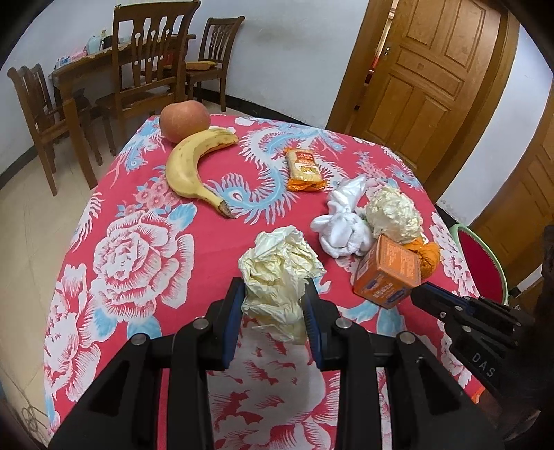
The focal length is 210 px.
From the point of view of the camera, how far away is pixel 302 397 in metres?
0.124

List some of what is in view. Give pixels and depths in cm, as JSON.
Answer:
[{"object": "carton", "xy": [384, 273], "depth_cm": 15.9}, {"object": "crumpled cream paper wad", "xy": [280, 267], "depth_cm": 9.6}, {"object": "red floral tablecloth", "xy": [139, 263], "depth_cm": 16.3}]

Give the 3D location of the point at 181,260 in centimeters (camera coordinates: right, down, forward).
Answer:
(-8.4, 2.8, 17.7)

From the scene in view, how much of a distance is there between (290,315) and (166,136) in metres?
0.294

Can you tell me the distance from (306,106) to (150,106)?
1.091 metres

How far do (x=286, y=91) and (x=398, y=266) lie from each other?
164.6cm

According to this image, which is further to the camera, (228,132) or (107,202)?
(228,132)

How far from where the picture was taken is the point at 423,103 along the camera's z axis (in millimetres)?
1071

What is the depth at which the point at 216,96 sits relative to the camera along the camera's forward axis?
169.3 cm

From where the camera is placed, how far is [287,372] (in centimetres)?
13.6

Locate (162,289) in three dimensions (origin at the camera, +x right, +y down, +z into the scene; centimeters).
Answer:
(-9.5, 5.0, 15.6)

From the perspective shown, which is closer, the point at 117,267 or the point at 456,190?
the point at 117,267

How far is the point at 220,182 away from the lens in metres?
0.250

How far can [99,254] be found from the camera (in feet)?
0.511

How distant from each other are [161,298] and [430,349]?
0.275m

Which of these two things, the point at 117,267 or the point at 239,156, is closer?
the point at 117,267

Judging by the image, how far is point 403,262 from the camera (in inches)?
6.61

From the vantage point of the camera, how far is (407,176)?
39.1 centimetres
